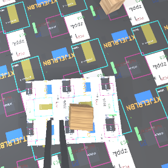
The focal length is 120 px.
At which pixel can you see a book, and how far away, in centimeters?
[57,108], 27.3 centimeters

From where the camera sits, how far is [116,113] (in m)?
0.30

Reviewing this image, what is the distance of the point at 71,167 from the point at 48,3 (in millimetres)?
445

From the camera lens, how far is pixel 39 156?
11.41 inches

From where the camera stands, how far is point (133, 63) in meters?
0.35

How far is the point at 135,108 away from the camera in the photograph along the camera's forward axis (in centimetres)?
34.6

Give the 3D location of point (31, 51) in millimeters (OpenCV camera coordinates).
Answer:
(-147, -93, 291)

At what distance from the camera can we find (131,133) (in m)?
0.34

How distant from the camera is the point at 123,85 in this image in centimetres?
34.2

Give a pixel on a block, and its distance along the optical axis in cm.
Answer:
(80, 117), 24.0 cm

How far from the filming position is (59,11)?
0.31m

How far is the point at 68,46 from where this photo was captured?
0.31 meters

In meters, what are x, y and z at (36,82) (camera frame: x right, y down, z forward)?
(-0.117, -0.004, 0.263)
